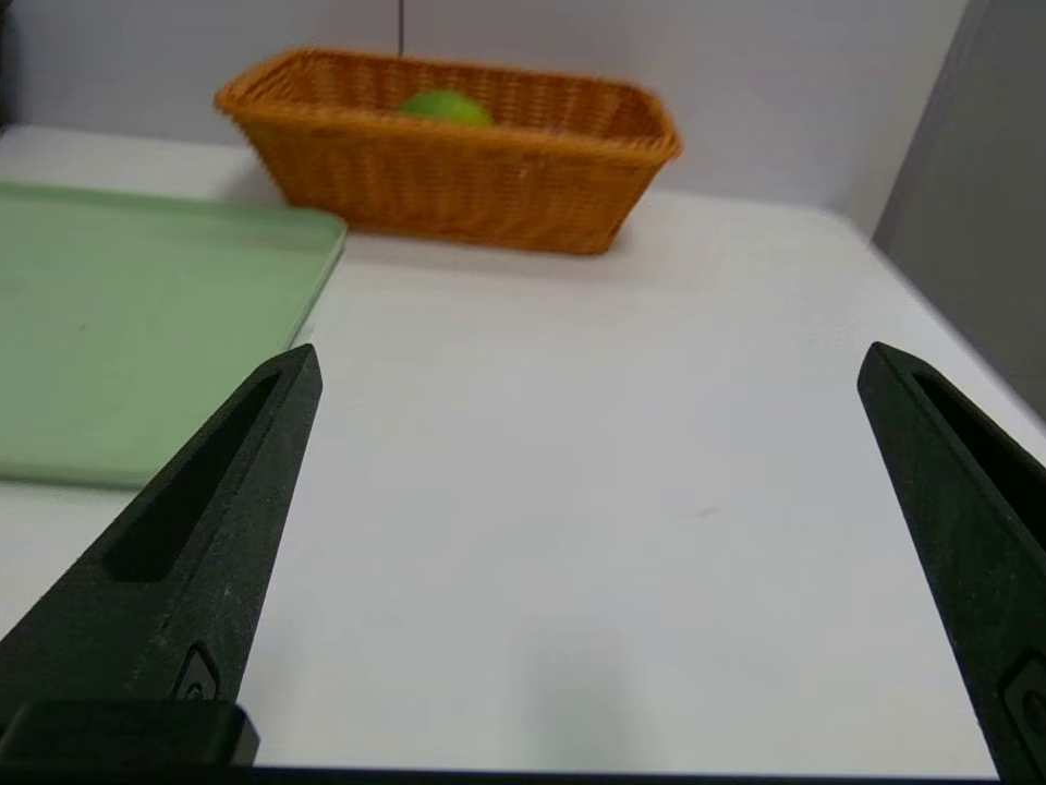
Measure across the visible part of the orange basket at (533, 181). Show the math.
Real span ≈ 25.2 cm
Edge pixels: (241, 127), (654, 173)
Span in the image = sqrt((654 - 241)^2 + (173 - 127)^2) = 416 px
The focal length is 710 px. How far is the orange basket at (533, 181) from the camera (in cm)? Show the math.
Depth = focal length * real span / span in the image = 710 * 25.2 / 416 = 43.0 cm
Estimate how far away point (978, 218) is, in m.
0.783
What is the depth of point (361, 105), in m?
0.569
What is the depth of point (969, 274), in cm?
82.3
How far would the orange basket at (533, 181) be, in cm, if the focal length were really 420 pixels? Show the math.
Depth = focal length * real span / span in the image = 420 * 25.2 / 416 = 25.4 cm
